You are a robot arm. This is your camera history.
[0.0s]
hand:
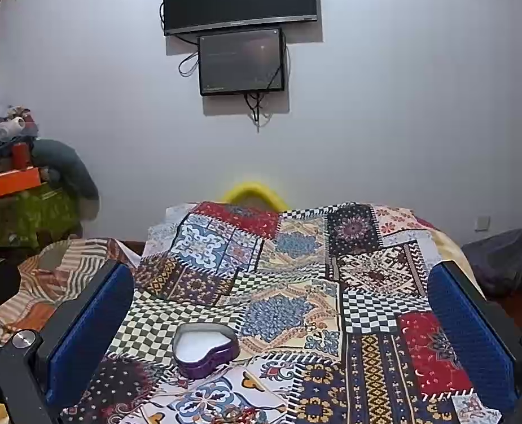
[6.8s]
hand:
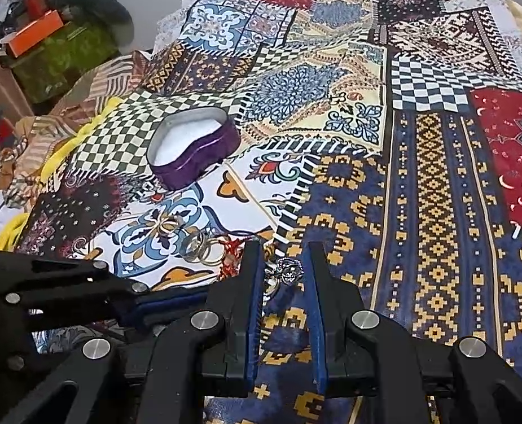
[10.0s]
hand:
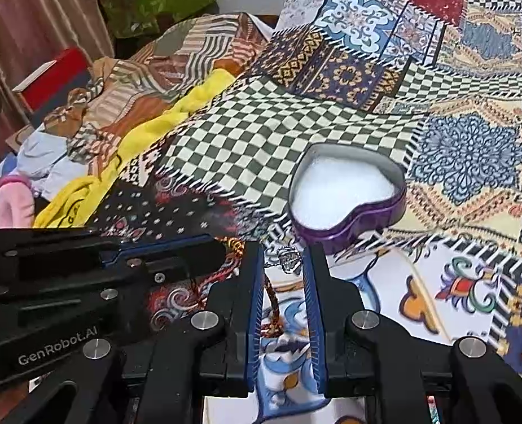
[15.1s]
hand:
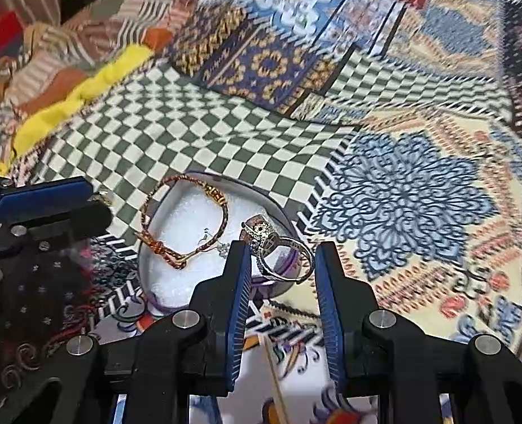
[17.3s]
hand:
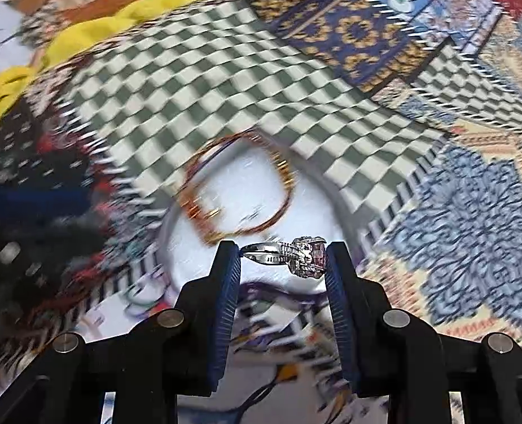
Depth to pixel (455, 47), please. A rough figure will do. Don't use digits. Thirty-two centimetres
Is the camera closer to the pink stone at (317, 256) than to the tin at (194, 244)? Yes
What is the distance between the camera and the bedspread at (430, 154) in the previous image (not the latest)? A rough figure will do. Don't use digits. Twenty-six centimetres
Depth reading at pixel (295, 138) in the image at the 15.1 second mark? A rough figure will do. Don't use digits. Thirty centimetres
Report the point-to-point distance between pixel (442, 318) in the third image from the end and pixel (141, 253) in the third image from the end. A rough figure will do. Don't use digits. Eighteen centimetres
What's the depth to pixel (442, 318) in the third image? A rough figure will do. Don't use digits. Nineteen centimetres
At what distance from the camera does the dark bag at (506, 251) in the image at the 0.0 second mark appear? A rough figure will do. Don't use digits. One hundred thirty-five centimetres
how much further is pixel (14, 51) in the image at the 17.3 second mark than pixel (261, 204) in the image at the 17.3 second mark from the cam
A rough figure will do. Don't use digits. Thirty centimetres
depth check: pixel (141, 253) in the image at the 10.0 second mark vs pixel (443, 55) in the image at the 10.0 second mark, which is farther Pixel (443, 55) in the image at the 10.0 second mark
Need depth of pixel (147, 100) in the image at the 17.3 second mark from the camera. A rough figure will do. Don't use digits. Twenty-four centimetres
